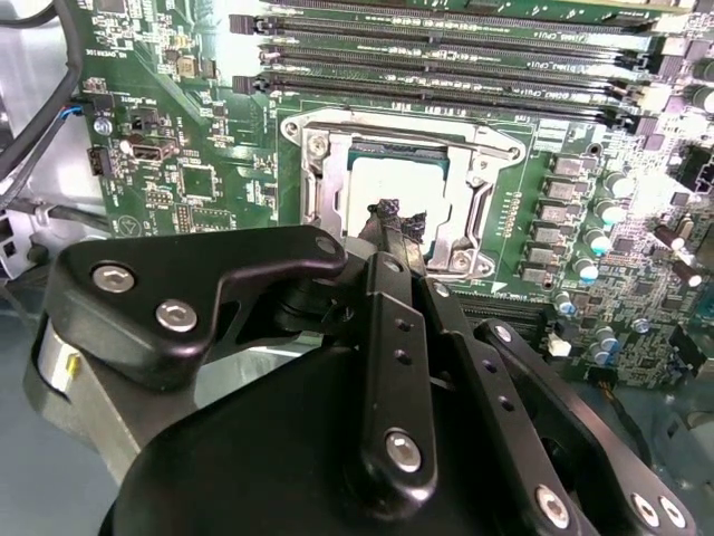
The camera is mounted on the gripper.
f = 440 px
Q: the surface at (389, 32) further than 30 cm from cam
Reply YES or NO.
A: NO
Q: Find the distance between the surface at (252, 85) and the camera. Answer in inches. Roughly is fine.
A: 7 in
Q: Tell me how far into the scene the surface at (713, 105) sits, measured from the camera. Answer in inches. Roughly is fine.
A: 6 in
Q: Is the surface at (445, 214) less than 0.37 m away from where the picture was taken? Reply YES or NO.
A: YES
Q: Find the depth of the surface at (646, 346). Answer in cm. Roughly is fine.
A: 22 cm
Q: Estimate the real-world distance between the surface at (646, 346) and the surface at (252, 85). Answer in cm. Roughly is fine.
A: 22 cm
